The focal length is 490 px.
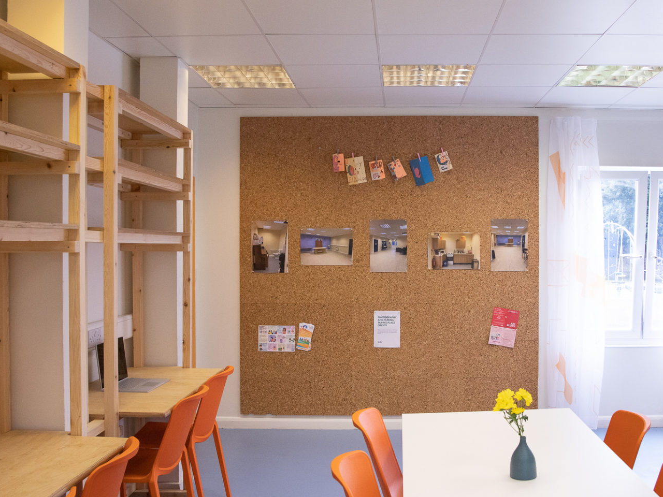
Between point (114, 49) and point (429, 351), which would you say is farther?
point (429, 351)

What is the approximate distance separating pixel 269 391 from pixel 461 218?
85.4 inches

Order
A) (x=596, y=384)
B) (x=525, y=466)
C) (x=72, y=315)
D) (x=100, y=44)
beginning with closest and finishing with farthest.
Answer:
(x=525, y=466)
(x=72, y=315)
(x=100, y=44)
(x=596, y=384)

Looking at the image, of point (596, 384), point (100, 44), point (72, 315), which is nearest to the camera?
point (72, 315)

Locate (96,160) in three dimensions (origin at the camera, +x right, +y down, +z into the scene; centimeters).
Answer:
(-98, -37, 221)

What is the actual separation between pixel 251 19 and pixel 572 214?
2.87m

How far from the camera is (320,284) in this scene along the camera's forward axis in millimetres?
4170

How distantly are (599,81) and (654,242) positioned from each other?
1.61 meters

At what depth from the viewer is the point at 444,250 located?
4073mm

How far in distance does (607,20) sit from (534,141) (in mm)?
1659

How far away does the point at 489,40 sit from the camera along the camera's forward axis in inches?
107

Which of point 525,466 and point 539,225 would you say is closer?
point 525,466

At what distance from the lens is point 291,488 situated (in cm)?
314

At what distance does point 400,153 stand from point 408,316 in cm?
137

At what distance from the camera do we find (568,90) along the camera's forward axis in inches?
139

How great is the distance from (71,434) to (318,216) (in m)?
2.46

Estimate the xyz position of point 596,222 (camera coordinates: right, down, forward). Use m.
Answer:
(2.21, -0.22, 3.89)

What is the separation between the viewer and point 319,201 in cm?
417

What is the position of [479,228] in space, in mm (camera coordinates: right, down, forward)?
(1257, -172, 4050)

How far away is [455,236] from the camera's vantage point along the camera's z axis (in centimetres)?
407

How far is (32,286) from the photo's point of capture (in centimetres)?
217

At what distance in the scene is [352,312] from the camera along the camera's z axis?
414 cm

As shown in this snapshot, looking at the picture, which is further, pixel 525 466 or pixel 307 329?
pixel 307 329
